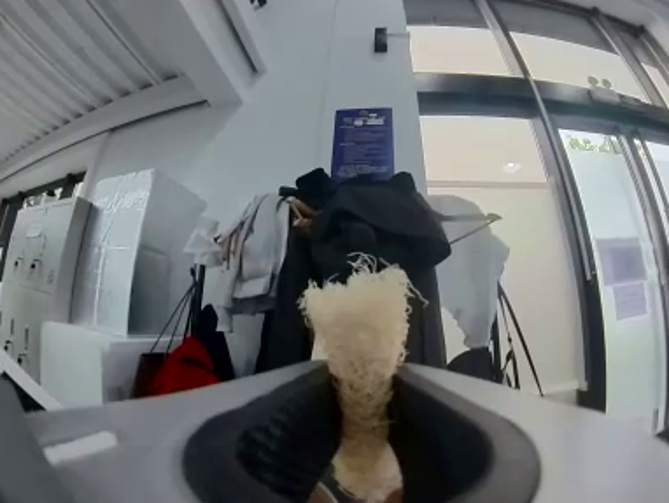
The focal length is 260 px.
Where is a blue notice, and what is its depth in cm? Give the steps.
Location: (363, 141)
Endpoints: (333, 146), (393, 143)
Size in pixels = sqrt((393 - 333)^2 + (146 - 143)^2) = 60 px
True size ≈ 30.1 cm
Distance from the camera = focal length * true size / size in pixels = 260 * 30.1 / 60 = 130.4 cm
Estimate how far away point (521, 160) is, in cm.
166.2
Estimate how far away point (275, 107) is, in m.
1.43
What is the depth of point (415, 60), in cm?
197.5
